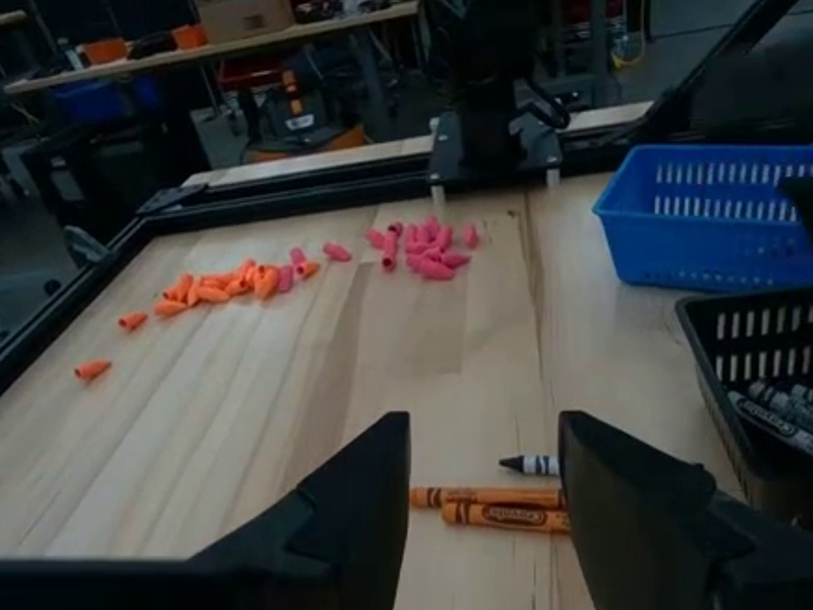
Q: Seen from the wrist camera, if the arm fetches the white-and-black crayon near column 758, row 415 and brings it back to the gripper's starting point, is the trip out a move to the left?
A: no
Q: Measuring sideways from the white-and-black crayon near column 758, row 415, which edge of the frame, right or left, could a ruler reach in the shortest distance?
A: right
